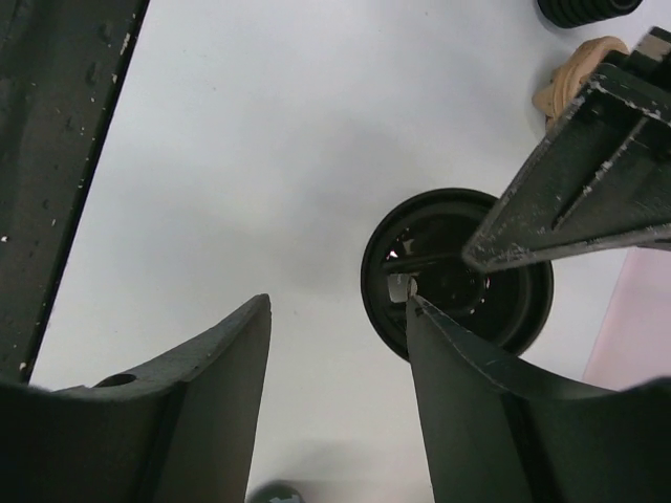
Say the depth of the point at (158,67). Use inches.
Looks like 12 in.
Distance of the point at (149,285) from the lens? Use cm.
About 32 cm from the camera.
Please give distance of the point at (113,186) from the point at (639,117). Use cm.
I get 31 cm.
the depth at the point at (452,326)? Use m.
It's 0.11 m away.
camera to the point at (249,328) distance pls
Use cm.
11 cm.
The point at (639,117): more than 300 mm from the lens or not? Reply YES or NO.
NO
